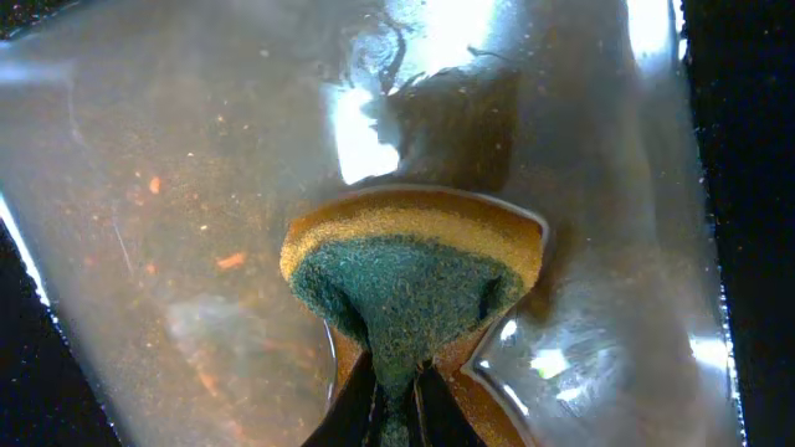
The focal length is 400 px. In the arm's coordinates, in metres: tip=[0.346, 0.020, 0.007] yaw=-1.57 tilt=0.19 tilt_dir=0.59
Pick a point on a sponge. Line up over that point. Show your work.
Sponge: pixel (413, 261)
Spot straight below the gripper: (393, 369)
Error right in the image: about 0.004 m
Error up in the image: about 0.029 m
Image right, in the arm's axes = (cos(yaw), sin(yaw)) = (cos(-1.57), sin(-1.57)) = (0.001, -1.000)
Image up, in the arm's axes = (-sin(yaw), cos(yaw)) = (1.000, 0.001)
Move = error right * image right + error up * image up = 0.004 * (0.001, -1.000) + 0.029 * (1.000, 0.001) = (0.029, -0.004) m
Goal = tip + move = (0.346, 0.020) + (0.029, -0.004) = (0.375, 0.016) m
Length of the move = sqrt(0.029^2 + (-0.004)^2) = 0.029 m
Lined up before the move (within 0.02 m)? 0.029 >= 0.02, so no
